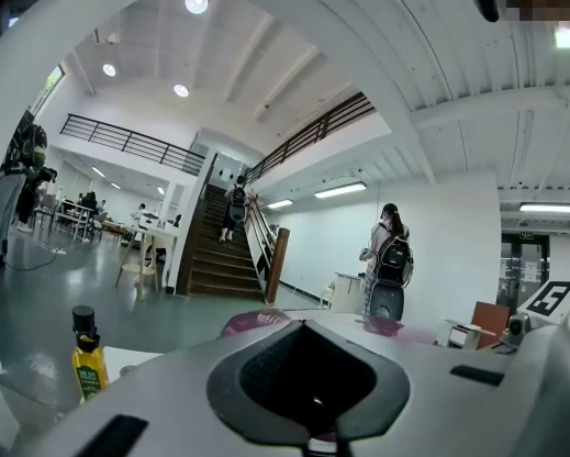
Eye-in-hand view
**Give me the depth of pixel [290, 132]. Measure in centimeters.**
654.7 cm.

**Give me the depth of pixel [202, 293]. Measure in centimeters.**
221.9 cm.

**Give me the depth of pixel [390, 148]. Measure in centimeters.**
199.8 cm.

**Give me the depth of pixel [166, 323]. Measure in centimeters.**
119.1 cm.

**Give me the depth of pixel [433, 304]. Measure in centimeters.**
162.2 cm.

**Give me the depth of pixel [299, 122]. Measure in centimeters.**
593.2 cm.

